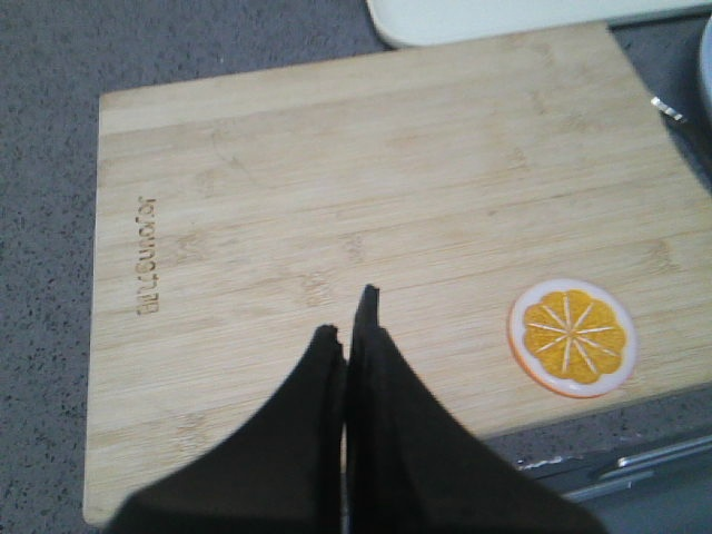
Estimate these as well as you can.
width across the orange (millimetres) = 58
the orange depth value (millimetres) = 253
